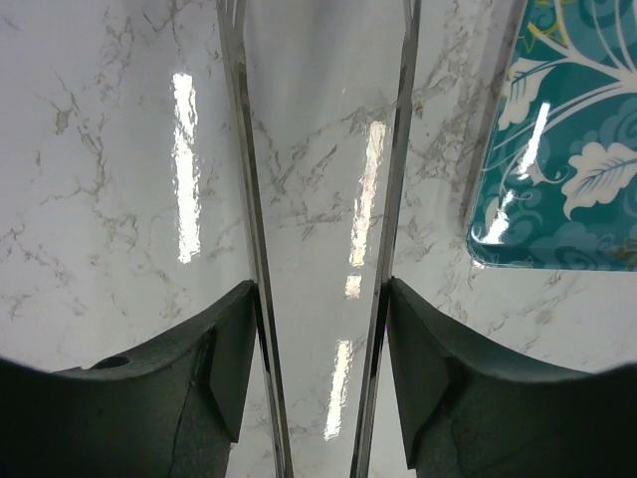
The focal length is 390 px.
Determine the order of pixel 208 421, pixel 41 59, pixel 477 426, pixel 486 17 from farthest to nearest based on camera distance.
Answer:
pixel 486 17 > pixel 41 59 > pixel 208 421 > pixel 477 426

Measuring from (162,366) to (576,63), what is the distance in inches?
9.09

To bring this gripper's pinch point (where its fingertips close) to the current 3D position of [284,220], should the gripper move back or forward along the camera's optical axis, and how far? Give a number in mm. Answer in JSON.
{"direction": "forward", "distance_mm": 61}

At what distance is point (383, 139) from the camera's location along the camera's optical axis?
0.201 meters

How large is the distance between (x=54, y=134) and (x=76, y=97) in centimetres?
2.1

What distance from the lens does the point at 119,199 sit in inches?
7.53

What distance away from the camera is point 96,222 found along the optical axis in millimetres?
194

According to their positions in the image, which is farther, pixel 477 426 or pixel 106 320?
pixel 106 320

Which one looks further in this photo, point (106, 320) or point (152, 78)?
point (106, 320)

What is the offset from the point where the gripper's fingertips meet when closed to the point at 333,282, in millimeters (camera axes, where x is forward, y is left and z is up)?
(82, -7, -6)

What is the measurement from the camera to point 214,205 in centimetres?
20.1

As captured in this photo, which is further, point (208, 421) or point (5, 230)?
point (5, 230)

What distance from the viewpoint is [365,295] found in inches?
9.40

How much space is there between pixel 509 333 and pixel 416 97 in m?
0.178

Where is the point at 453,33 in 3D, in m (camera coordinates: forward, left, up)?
(0.185, -0.062, 0.099)

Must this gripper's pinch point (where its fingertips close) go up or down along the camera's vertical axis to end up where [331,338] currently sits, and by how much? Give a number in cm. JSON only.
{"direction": "down", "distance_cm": 4.3}

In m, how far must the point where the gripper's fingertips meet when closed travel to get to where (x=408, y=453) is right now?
0.063

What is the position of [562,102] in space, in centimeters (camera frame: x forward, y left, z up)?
(20.4, -12.6, 7.3)

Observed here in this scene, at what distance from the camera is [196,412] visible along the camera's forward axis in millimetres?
79

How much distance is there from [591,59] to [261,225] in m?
0.190

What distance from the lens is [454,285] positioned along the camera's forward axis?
247mm

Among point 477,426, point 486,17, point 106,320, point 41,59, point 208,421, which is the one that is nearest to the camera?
point 477,426

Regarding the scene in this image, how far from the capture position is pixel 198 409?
3.17 inches

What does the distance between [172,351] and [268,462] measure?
24.9 centimetres

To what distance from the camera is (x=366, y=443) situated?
0.969 feet

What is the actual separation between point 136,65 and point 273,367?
182mm

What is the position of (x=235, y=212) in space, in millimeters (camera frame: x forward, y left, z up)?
(204, 47, 15)
